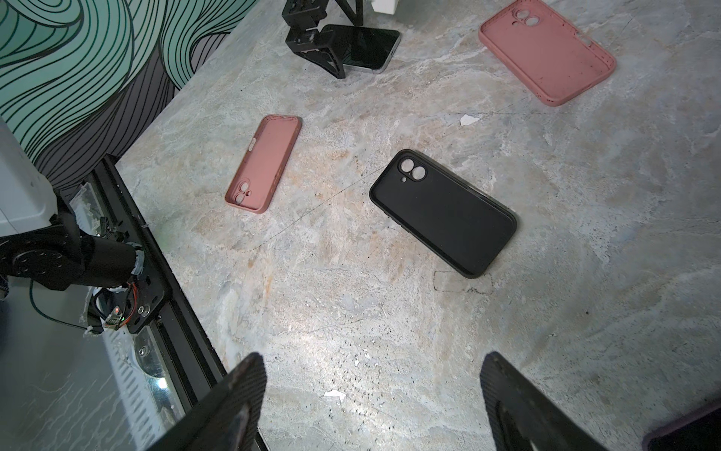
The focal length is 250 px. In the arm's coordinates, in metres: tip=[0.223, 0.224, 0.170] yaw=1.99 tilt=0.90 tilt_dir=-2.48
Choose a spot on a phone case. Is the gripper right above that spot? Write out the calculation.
Phone case: pixel (464, 226)
Spot straight below the gripper: (419, 346)
Offset right in the image ~ 0.055 m
Offset up in the image ~ 0.107 m
Image right, in the arm's axes = (cos(yaw), sin(yaw)) = (cos(1.99), sin(1.99)) = (-0.407, 0.913)
Image up, in the arm's axes = (-sin(yaw), cos(yaw)) = (-0.913, -0.407)
Move = offset right * image right + offset up * image up = 0.055 * (-0.407, 0.913) + 0.107 * (-0.913, -0.407) = (-0.120, 0.007) m
New position = tip + move = (0.223, 0.224) + (-0.120, 0.007) = (0.103, 0.231) m
Length of the move = sqrt((-0.120)**2 + 0.007**2) = 0.120 m
Lined up (within 0.02 m)? 0.120 >= 0.02, so no
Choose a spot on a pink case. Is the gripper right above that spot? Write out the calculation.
Pink case: pixel (559, 63)
Spot straight below the gripper: (419, 346)
Offset right in the image ~ 0.181 m
Offset up in the image ~ 0.274 m
Image right, in the arm's axes = (cos(yaw), sin(yaw)) = (cos(1.99), sin(1.99)) = (-0.407, 0.913)
Image up, in the arm's axes = (-sin(yaw), cos(yaw)) = (-0.913, -0.407)
Move = offset right * image right + offset up * image up = 0.181 * (-0.407, 0.913) + 0.274 * (-0.913, -0.407) = (-0.324, 0.054) m
New position = tip + move = (0.223, 0.224) + (-0.324, 0.054) = (-0.101, 0.278) m
Length of the move = sqrt((-0.324)**2 + 0.054**2) = 0.328 m
Lined up (within 0.02 m)? 0.328 >= 0.02, so no
